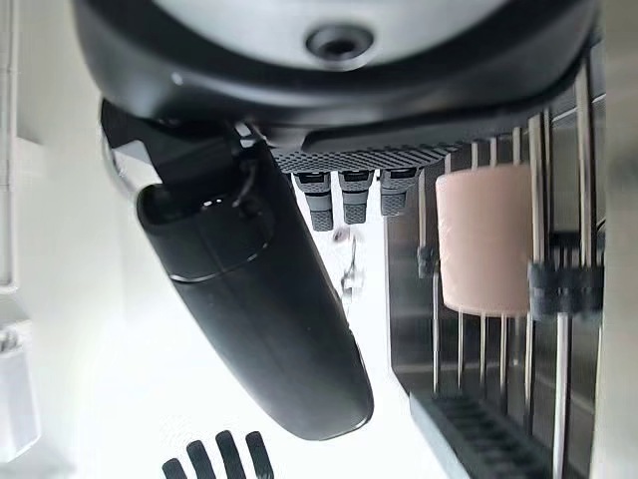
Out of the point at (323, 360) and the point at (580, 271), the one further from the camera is the point at (580, 271).
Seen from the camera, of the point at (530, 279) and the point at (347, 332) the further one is the point at (530, 279).
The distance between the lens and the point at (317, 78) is 4.7 cm.
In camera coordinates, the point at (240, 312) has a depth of 6.4 cm.
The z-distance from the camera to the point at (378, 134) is 5.8 cm.
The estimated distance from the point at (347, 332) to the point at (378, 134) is 4.6 cm.
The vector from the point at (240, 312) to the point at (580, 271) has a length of 20.4 cm.
